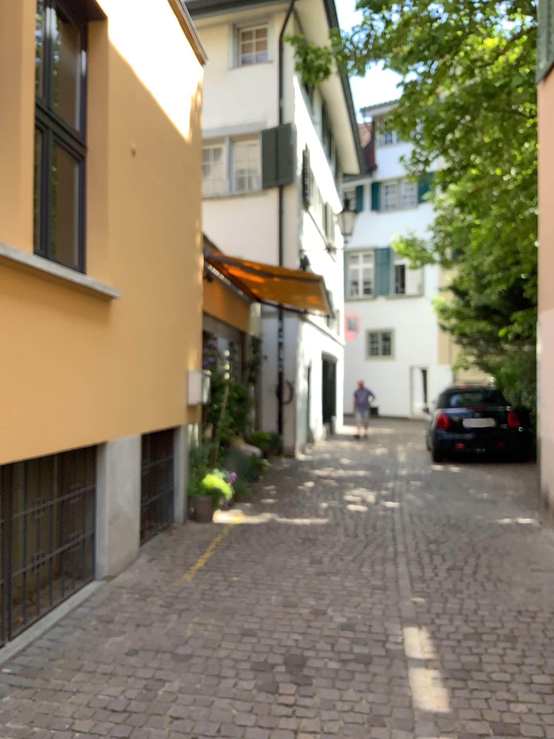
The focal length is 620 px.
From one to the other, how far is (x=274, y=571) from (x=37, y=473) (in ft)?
6.40

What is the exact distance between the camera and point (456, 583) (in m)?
4.43

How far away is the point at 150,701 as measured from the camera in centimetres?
277

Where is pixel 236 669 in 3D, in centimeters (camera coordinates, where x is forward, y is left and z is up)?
(308, 21, -150)

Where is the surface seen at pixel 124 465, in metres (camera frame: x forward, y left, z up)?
(4.72, 1.17, -0.74)

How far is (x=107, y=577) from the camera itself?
4.43 m

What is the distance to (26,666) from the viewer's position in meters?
3.08

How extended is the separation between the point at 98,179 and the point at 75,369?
151 cm

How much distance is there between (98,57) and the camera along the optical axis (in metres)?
4.52

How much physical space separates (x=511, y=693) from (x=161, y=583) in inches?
93.6

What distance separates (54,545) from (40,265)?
1.77 m

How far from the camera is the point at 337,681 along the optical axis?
300cm

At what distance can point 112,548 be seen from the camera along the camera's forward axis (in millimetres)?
4555

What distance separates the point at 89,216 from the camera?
4.47m

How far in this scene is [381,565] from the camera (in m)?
4.85

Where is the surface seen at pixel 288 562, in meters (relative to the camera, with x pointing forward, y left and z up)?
(4.89, -0.08, -1.54)
